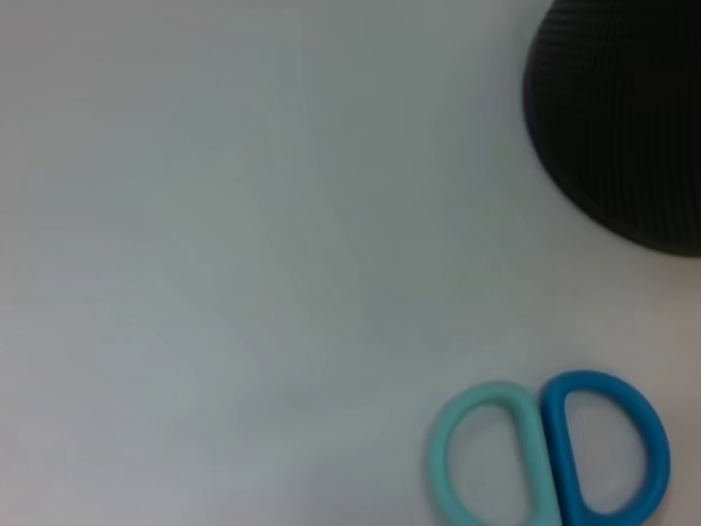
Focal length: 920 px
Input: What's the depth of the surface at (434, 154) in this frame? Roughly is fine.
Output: 22 centimetres.
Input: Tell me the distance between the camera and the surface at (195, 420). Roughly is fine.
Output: 20 centimetres.
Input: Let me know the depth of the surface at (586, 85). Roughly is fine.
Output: 19 centimetres.
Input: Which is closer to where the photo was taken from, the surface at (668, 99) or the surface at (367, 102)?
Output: The surface at (668, 99).
